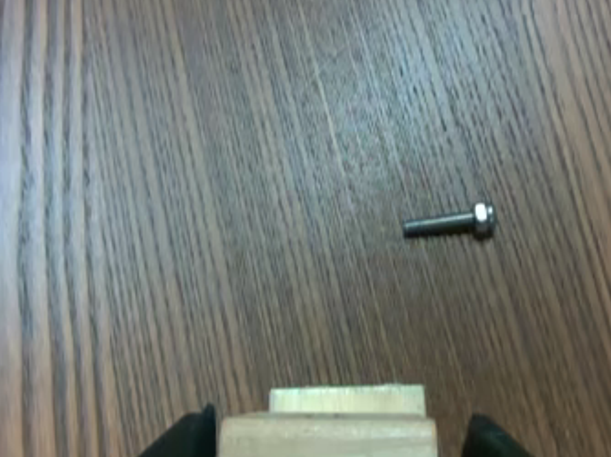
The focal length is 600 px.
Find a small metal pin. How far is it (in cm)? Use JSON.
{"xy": [476, 223], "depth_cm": 14.5}
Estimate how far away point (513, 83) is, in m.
0.161
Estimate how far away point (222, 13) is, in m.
0.170
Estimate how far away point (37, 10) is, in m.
0.173
